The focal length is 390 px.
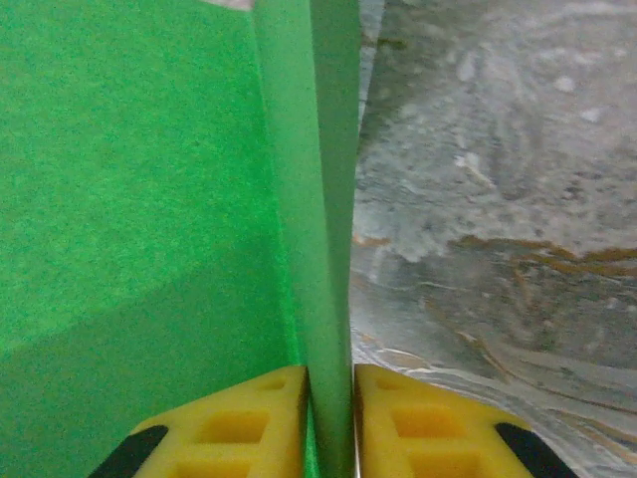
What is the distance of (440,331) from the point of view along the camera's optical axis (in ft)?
0.332

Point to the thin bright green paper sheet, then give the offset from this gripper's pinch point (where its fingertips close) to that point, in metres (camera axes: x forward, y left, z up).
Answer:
(129, 198), offset (0.005, 0.050, 0.045)

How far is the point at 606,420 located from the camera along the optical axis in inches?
3.10

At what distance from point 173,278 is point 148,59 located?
0.056m

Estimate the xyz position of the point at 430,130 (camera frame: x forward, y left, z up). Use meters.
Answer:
(0.087, -0.024, 0.024)

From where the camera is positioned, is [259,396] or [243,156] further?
[243,156]

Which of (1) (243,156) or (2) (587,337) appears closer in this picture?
(2) (587,337)

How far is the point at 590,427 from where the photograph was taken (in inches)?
3.21

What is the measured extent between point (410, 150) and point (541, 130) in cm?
2.8

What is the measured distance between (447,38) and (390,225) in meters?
0.045

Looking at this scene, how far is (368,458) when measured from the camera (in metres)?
0.060

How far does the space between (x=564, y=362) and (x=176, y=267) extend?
0.307 feet

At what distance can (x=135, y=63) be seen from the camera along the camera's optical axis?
0.098 m

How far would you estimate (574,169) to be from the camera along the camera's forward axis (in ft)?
0.229

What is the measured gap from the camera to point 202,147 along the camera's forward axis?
4.05 inches

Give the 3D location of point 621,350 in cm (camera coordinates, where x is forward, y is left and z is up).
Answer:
(7.3, -5.6, -2.1)

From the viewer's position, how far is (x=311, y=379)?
73 mm
